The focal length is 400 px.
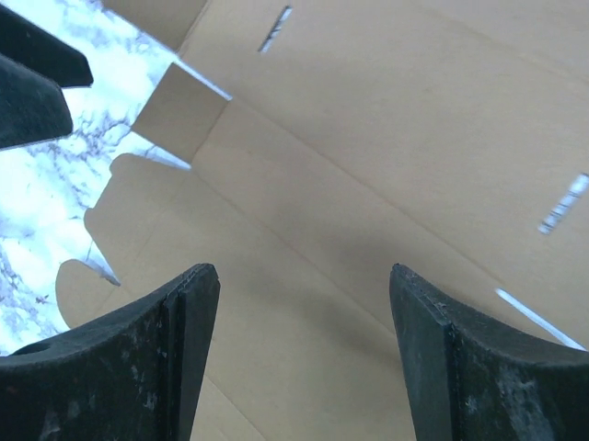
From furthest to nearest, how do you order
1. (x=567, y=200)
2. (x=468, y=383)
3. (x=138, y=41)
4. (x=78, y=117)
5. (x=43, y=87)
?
(x=78, y=117), (x=138, y=41), (x=567, y=200), (x=43, y=87), (x=468, y=383)

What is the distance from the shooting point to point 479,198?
0.590 ft

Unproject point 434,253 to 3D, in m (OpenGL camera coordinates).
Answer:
(0.067, -0.016, -0.187)

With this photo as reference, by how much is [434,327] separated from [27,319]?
12.78 inches

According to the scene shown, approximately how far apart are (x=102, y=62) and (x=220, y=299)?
19.3cm

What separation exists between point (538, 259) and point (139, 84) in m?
0.261

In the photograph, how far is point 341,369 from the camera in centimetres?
20.2

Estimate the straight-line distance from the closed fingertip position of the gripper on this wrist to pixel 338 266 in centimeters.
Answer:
6.1

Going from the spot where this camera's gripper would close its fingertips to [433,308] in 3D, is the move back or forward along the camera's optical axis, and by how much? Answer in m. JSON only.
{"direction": "back", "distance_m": 0.053}

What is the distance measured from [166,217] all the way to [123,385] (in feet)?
0.614

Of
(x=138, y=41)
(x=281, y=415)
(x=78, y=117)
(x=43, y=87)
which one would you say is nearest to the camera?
(x=43, y=87)

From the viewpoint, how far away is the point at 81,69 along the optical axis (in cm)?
17.1

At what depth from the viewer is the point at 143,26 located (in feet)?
0.911

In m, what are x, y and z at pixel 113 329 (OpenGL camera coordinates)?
(-0.039, -0.024, -0.088)

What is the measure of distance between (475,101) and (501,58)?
0.88 inches

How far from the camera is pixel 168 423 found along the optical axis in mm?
102

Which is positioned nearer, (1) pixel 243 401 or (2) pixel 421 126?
(2) pixel 421 126

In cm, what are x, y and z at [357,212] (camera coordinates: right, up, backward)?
(3.3, 0.4, -20.4)

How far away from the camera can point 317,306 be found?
210mm

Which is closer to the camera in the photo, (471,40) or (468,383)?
(468,383)

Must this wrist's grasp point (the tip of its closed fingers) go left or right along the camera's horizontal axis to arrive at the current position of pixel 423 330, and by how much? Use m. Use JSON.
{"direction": "right", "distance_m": 0.030}

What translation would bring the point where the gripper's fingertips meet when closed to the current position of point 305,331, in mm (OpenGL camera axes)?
(3, -39, -63)

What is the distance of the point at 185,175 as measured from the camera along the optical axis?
0.253 m

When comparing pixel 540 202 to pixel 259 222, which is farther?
pixel 259 222

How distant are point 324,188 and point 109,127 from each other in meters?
0.168

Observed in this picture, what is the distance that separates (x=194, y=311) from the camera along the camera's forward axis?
0.123 metres

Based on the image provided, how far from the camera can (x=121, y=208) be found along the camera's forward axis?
27.4 cm
